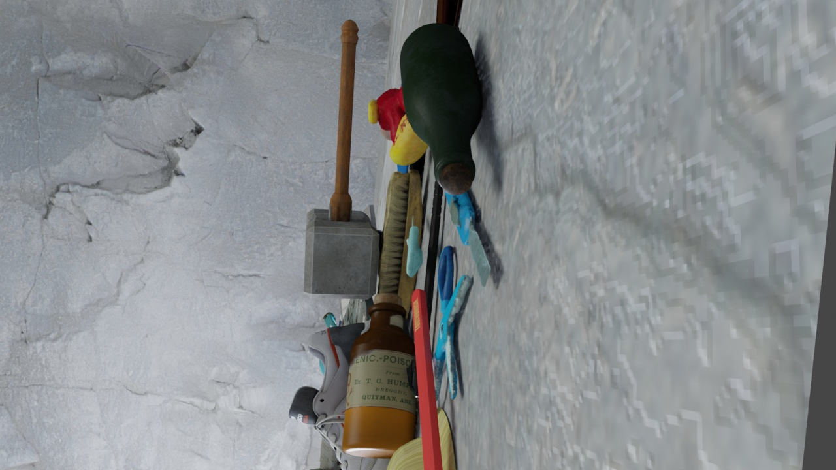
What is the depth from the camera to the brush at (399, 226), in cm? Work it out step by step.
Opposite edges: (416, 170), (402, 305)
Real span across the line of sight: about 15.9 cm
Apparent span = sqrt((416 - 402)^2 + (305 - 170)^2) = 136 px
Focal length: about 600 px
Distance from the camera = focal length * real span / apparent span = 600 * 15.9 / 136 = 70.1 cm
